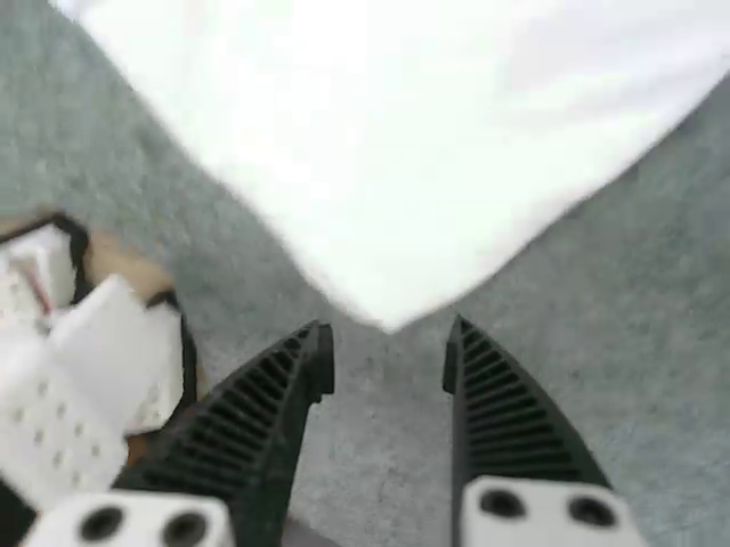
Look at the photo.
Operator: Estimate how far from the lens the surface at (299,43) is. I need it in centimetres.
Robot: About 17.2 centimetres.
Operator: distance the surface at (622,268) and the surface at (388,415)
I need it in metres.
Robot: About 0.121 metres.
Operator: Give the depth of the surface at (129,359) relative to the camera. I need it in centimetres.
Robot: About 20.0 centimetres.
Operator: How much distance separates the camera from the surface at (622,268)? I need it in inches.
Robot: About 7.8 inches.
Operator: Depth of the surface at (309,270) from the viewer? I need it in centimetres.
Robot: About 21.2 centimetres.
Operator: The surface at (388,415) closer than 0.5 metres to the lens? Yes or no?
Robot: Yes.
